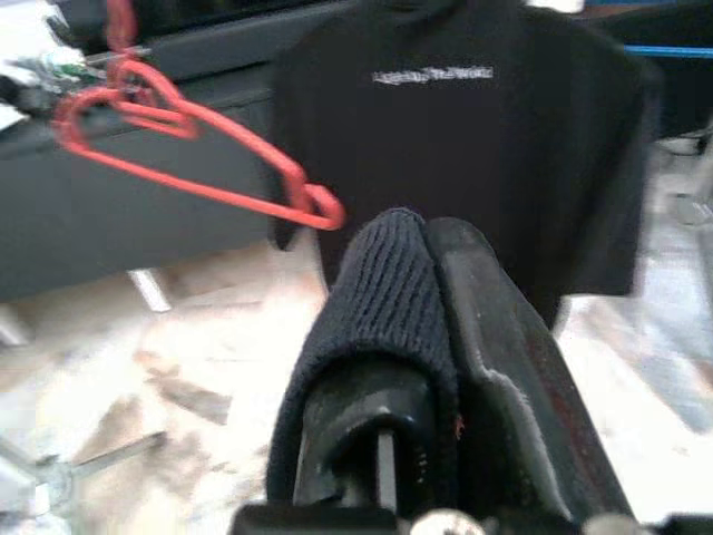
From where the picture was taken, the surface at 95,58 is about 1005 millimetres away.
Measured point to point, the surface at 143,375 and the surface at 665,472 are 1113 millimetres apart.
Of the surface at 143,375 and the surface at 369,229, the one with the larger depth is the surface at 143,375.
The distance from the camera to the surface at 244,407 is 995 millimetres.
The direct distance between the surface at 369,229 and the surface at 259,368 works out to 1044 millimetres.
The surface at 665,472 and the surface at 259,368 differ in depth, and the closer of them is the surface at 665,472.
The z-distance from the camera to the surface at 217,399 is 1020 millimetres.
